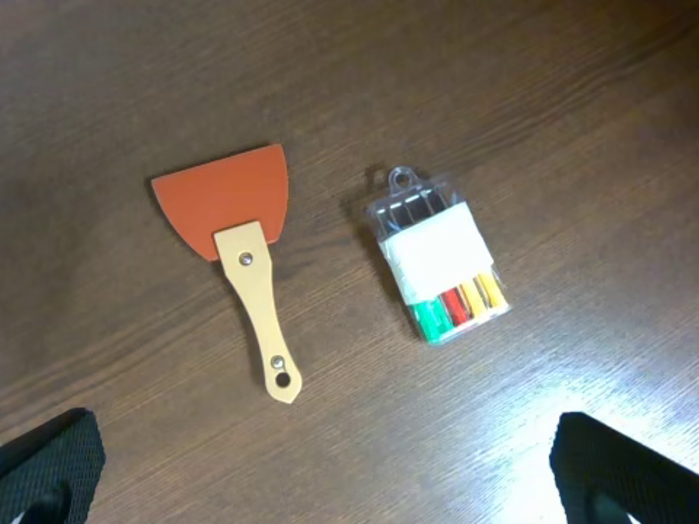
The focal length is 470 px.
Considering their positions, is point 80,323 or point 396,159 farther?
point 396,159

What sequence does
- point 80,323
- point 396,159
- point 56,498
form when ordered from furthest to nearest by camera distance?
point 396,159, point 80,323, point 56,498

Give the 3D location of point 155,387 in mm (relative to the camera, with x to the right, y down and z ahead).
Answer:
(-138, 90, 328)

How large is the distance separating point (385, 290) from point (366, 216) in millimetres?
58

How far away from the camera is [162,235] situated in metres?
0.346

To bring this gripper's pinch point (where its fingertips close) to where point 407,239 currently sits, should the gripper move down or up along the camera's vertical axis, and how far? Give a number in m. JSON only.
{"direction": "up", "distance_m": 0.050}

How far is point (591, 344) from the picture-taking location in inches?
14.53

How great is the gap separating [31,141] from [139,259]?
0.127 m

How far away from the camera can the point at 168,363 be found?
1.089ft

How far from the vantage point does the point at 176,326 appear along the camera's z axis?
1.104ft

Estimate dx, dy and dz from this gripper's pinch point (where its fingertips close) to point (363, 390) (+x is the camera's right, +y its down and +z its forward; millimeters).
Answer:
(15, 59, 250)

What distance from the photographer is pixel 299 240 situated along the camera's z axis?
0.357m

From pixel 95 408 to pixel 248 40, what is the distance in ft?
1.003

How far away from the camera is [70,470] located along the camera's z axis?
8.2cm

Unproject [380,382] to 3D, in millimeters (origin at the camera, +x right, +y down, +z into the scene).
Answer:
(22, 88, 347)

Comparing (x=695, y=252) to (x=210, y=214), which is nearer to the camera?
(x=210, y=214)

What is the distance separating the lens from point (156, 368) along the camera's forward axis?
0.330 metres

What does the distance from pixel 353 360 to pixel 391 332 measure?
3.5cm

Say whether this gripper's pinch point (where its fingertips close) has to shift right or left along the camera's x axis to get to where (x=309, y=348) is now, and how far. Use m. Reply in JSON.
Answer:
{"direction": "left", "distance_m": 0.024}

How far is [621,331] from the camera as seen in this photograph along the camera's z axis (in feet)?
1.223

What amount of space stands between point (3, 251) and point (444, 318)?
32.6cm

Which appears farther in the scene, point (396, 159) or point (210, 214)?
point (396, 159)

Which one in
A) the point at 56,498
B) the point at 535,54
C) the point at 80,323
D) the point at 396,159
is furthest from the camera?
the point at 535,54

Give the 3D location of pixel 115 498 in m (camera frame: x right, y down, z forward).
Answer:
(-0.161, 0.163, 0.314)

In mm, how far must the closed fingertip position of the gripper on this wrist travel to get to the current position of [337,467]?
264

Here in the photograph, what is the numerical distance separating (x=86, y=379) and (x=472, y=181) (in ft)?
1.064

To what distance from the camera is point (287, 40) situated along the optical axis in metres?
0.382
